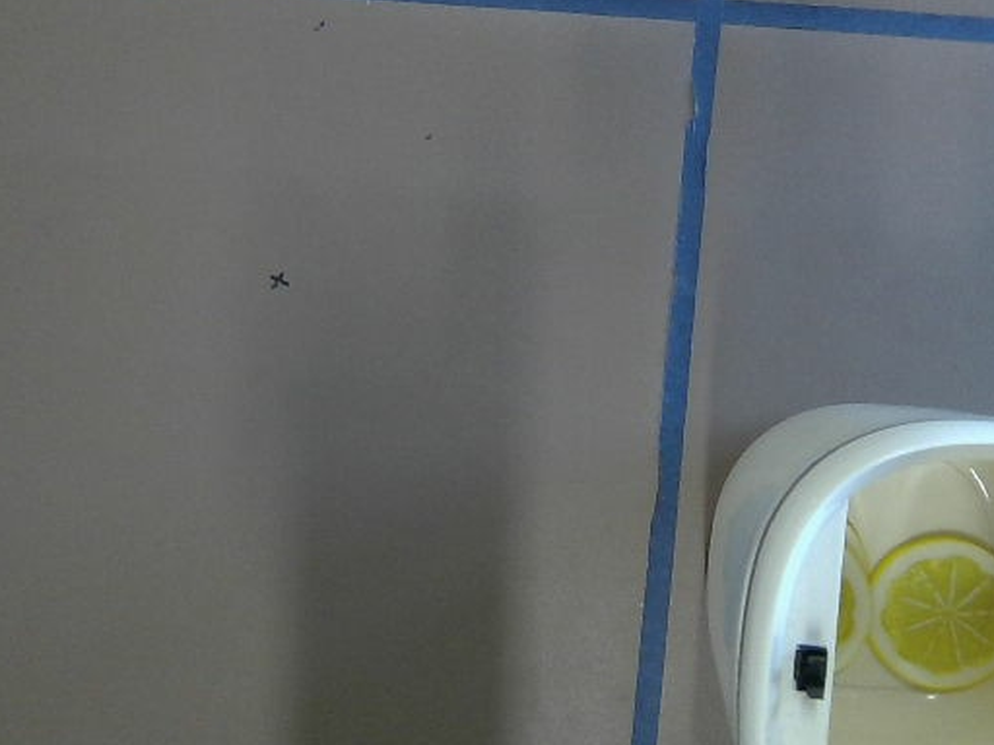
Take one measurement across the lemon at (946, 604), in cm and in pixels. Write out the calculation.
Physical size ≈ 6.1 cm
Endpoints: (946, 534), (946, 689)
Apparent size = 689 - 534 = 155 px
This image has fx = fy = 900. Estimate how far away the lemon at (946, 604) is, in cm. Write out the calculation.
Depth = focal length · physical size / apparent size = 900 · 6.1 / 155 = 35.4 cm
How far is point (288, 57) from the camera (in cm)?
37.5
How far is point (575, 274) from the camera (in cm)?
36.9
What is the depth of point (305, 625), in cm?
37.0
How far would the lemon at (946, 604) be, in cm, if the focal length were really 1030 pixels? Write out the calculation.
Depth = focal length · physical size / apparent size = 1030 · 6.1 / 155 = 40.5 cm
